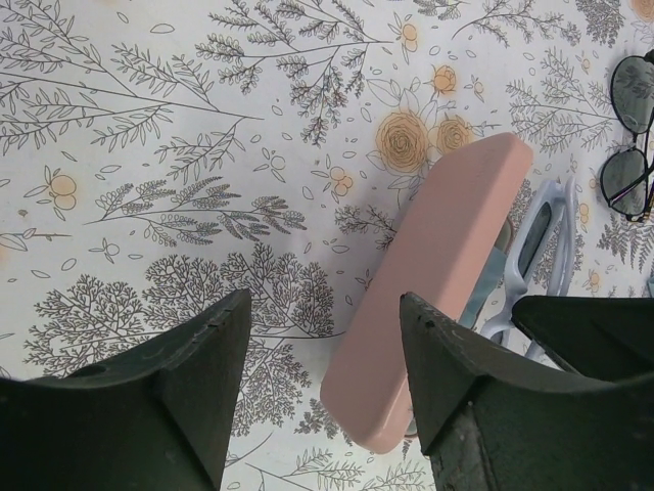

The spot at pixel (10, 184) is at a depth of 17.9 cm.
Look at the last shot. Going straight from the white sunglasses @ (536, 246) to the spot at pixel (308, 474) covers 18.9 cm.
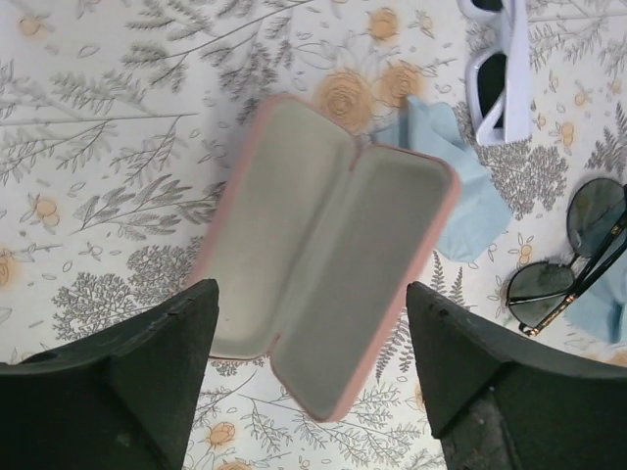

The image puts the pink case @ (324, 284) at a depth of 23.2 cm.
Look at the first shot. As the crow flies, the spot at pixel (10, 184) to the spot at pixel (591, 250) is 39.5 cm.
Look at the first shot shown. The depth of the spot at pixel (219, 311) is 11.9 cm.
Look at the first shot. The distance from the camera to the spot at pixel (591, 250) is 33.0 cm.
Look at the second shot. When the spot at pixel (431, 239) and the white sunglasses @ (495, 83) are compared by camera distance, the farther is the white sunglasses @ (495, 83).
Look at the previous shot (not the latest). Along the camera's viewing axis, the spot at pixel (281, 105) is 22.6 cm out.
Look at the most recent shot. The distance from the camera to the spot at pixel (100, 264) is 23.6 cm.
